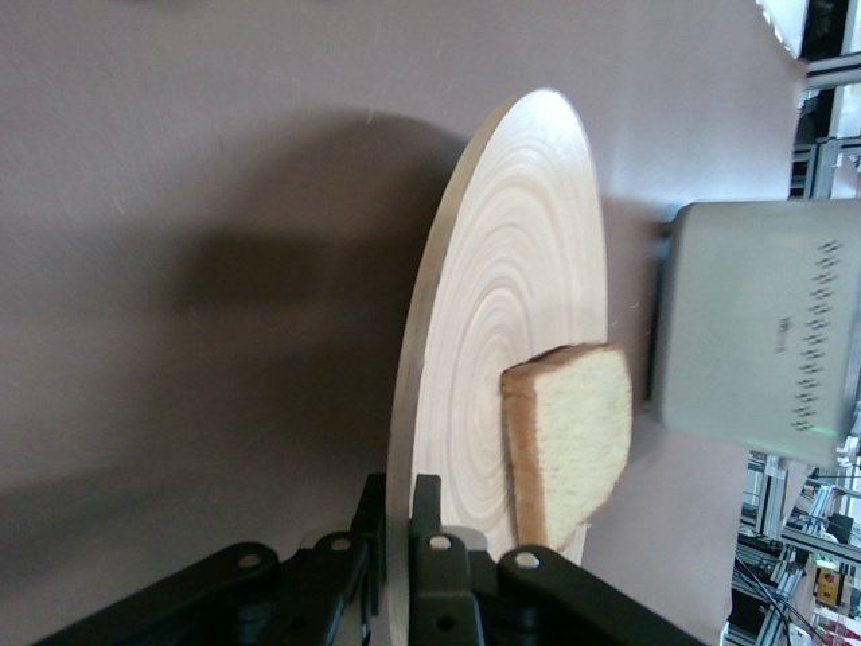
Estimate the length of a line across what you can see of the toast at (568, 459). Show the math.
Physical span ≈ 11.4 cm
Edges: (564, 347), (571, 542)
Span in the image = √((571 − 564)² + (542 − 347)²) = 195 px
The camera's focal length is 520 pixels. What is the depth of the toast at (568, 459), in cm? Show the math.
Depth = focal length × physical span / span in the image = 520 × 11.4 / 195 = 30.4 cm
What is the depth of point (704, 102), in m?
0.591
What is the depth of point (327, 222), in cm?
23.2
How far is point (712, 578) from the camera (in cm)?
97.3
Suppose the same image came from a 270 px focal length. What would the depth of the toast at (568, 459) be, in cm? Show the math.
Depth = focal length × physical span / span in the image = 270 × 11.4 / 195 = 15.8 cm
